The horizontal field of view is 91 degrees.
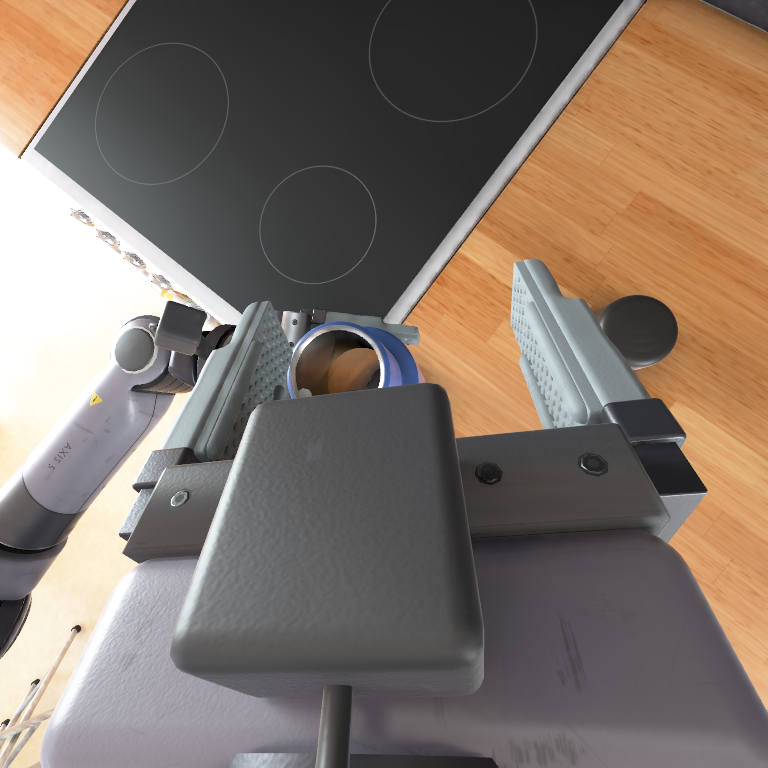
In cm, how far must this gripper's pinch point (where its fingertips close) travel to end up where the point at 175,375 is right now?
22.1

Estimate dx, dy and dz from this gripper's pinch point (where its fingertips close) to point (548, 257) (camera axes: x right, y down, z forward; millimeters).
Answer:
(183, -113, 271)

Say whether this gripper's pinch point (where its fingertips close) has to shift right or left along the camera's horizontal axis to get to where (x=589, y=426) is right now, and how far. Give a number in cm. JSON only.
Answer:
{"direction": "right", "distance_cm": 3.5}

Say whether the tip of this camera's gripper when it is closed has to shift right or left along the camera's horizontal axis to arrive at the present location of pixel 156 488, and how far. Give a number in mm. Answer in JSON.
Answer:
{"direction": "left", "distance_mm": 51}

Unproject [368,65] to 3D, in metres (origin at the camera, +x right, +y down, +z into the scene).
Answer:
(-0.019, -0.396, 0.469)

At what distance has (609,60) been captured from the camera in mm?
431

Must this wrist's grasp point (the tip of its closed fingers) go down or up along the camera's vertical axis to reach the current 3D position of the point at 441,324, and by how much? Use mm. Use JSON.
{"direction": "up", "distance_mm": 39}

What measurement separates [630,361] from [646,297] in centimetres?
6.1

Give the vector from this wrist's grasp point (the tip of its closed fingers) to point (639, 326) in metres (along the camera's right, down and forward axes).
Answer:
(0.231, -0.023, 0.191)

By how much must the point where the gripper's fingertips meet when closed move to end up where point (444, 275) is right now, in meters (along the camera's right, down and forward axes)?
(0.068, -0.097, 0.288)

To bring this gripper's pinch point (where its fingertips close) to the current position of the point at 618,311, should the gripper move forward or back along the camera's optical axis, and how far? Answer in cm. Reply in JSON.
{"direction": "forward", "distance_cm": 19.5}

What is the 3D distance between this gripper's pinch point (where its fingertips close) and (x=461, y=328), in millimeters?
296

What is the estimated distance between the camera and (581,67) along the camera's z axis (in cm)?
43.3

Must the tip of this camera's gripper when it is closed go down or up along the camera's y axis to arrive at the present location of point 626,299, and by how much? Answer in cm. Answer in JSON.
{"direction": "up", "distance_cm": 4.9}

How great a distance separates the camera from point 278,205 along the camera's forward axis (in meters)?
0.475

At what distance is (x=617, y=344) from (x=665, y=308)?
5.3cm

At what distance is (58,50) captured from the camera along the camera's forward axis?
548 millimetres

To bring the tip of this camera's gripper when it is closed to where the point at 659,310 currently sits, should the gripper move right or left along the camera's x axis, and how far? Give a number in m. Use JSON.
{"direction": "right", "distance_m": 0.249}

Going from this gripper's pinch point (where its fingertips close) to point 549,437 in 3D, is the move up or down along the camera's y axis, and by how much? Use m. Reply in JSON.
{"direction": "down", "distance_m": 0.040}

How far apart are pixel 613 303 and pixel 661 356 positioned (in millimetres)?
64
